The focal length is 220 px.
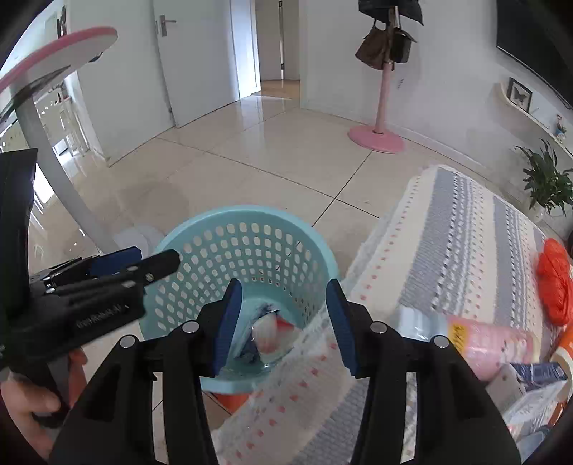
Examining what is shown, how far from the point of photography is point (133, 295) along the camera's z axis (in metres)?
0.09

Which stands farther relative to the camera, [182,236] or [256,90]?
[256,90]

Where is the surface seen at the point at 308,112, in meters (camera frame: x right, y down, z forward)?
(0.183, -0.969, 1.588)

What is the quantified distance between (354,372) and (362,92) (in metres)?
1.68

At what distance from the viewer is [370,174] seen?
98.3 cm

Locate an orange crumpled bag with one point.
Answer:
[555, 283]

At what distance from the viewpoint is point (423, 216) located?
234mm

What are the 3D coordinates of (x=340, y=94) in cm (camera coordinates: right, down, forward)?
(41.0, -102.6, 138.3)

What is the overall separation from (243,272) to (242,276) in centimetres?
1.5

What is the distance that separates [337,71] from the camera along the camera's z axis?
125.1cm

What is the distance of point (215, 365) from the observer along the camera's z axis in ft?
0.21

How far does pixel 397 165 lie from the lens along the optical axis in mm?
1048

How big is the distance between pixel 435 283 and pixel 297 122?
4.908 feet

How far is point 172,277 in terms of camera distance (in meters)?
0.32

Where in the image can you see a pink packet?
(491, 343)

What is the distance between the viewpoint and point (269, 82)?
258.1 centimetres

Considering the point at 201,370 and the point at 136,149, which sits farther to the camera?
the point at 136,149

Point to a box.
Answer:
[537, 386]

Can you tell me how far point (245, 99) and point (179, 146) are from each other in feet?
3.56
